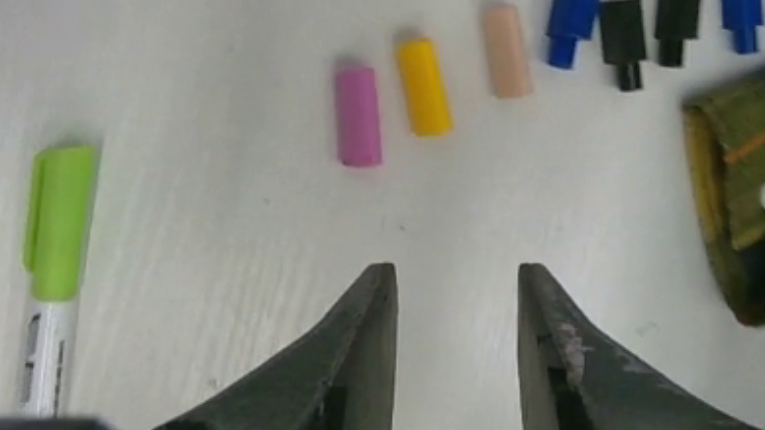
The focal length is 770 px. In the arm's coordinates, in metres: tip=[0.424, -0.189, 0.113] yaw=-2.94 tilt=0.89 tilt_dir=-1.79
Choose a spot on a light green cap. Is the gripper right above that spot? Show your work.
Light green cap: pixel (59, 193)
Going straight down, the gripper lands at: (313, 218)
Offset right in the picture ≈ -0.070 m
Offset up in the picture ≈ 0.013 m
Picture right, in the arm's axes = (cos(yaw), sin(yaw)) = (cos(-2.94), sin(-2.94)) = (-0.980, -0.200)
Picture up, in the arm's axes = (-sin(yaw), cos(yaw)) = (0.200, -0.980)
Move = offset right × picture right + offset up × picture up = -0.070 × (-0.980, -0.200) + 0.013 × (0.200, -0.980) = (0.071, 0.001) m
Target = tip + move = (0.424, -0.189) + (0.071, 0.001) = (0.495, -0.188) m
Length of the move = √(0.071² + 0.001²) = 0.071 m
Lined up (within 0.02 m)? 0.071 ≥ 0.02, so no
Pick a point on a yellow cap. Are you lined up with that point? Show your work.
Yellow cap: pixel (418, 55)
Going straight down, the gripper lands at: (313, 218)
Offset right in the picture ≈ 0.033 m
Offset up in the picture ≈ 0.050 m
Picture right, in the arm's axes = (cos(yaw), sin(yaw)) = (cos(-2.94), sin(-2.94)) = (-0.980, -0.200)
Picture up, in the arm's axes = (-sin(yaw), cos(yaw)) = (0.200, -0.980)
Move = offset right × picture right + offset up × picture up = 0.033 × (-0.980, -0.200) + 0.050 × (0.200, -0.980) = (-0.022, -0.056) m
Target = tip + move = (0.424, -0.189) + (-0.022, -0.056) = (0.402, -0.245) m
Length of the move = √((-0.022)² + (-0.056)²) = 0.060 m
Lined up (within 0.02 m)? 0.060 ≥ 0.02, so no
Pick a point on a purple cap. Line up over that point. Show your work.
Purple cap: pixel (357, 83)
Going straight down, the gripper lands at: (313, 218)
Offset right in the picture ≈ 0.013 m
Offset up in the picture ≈ 0.042 m
Picture right, in the arm's axes = (cos(yaw), sin(yaw)) = (cos(-2.94), sin(-2.94)) = (-0.980, -0.200)
Picture up, in the arm's axes = (-sin(yaw), cos(yaw)) = (0.200, -0.980)
Move = offset right × picture right + offset up × picture up = 0.013 × (-0.980, -0.200) + 0.042 × (0.200, -0.980) = (-0.004, -0.044) m
Target = tip + move = (0.424, -0.189) + (-0.004, -0.044) = (0.420, -0.233) m
Length of the move = √((-0.004)² + (-0.044)²) = 0.044 m
Lined up before the move (within 0.02 m)? 0.044 ≥ 0.02, so no
